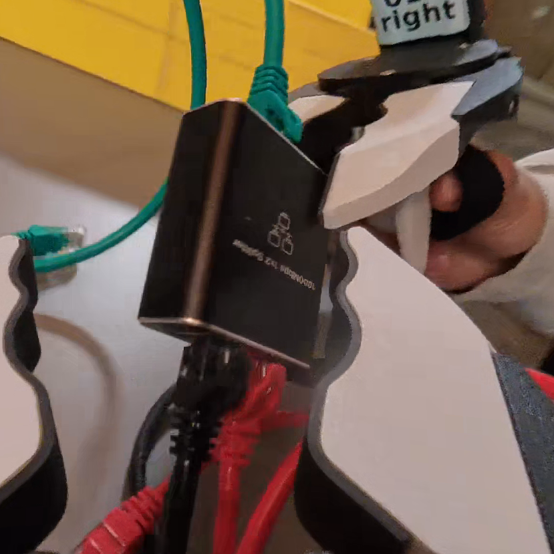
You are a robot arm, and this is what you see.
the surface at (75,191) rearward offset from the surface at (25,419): 21.8 cm
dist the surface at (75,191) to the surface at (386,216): 16.8 cm
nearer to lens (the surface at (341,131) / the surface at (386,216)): the surface at (341,131)
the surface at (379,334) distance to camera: 9.8 cm
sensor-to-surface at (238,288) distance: 12.9 cm
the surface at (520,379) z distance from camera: 9.3 cm
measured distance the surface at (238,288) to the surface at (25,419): 6.4 cm
